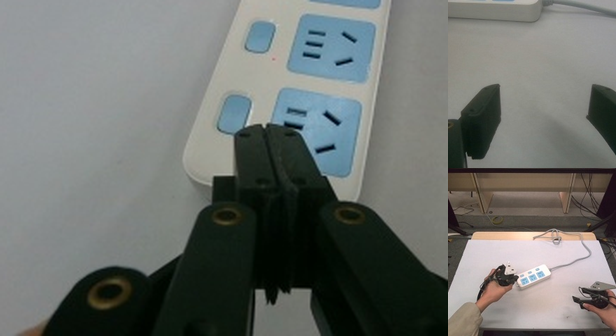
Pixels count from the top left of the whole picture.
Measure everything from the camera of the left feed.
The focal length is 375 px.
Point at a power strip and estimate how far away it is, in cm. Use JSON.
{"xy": [300, 52], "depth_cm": 16.7}
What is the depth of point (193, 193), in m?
0.176
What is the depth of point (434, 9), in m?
0.208
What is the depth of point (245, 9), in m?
0.184
